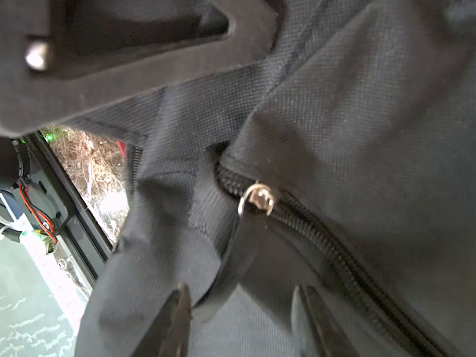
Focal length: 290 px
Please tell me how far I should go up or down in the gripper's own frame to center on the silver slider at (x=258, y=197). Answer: Up by 0.027 m.
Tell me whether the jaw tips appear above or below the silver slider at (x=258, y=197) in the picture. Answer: Below.
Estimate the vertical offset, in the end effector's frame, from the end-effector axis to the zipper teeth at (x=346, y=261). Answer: Up by 0.006 m.
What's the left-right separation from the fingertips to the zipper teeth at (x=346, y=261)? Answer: Right by 0.036 m.
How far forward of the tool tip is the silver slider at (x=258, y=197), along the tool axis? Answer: 0.018 m.
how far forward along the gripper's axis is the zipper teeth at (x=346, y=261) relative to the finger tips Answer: 0.011 m.
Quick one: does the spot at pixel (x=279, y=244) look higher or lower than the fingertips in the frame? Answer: Higher.
